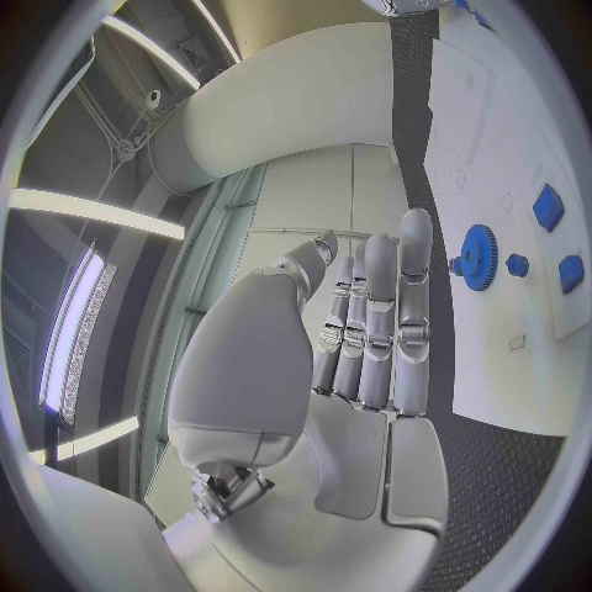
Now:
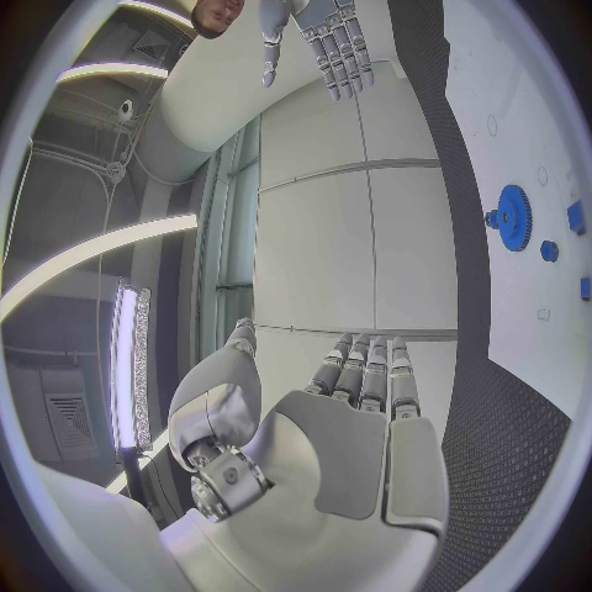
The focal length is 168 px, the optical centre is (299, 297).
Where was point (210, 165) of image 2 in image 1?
[211, 190]
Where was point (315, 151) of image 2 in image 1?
[307, 210]
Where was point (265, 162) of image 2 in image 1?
[261, 206]
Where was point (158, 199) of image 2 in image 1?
[155, 198]
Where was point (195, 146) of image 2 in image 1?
[203, 164]
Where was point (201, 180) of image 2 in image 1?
[199, 200]
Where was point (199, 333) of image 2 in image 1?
[157, 346]
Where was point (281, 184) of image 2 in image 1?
[270, 230]
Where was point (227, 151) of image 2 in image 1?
[230, 184]
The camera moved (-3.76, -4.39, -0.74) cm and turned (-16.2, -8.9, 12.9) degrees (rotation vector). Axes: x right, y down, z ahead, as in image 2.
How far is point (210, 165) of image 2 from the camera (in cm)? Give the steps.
In image 1: (211, 190)
Lens distortion: too large to triangulate
Estimated depth ≈ 155.0 cm
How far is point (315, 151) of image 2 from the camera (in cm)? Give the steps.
In image 1: (307, 210)
Lens distortion: too large to triangulate
Estimated depth ≈ 105.6 cm
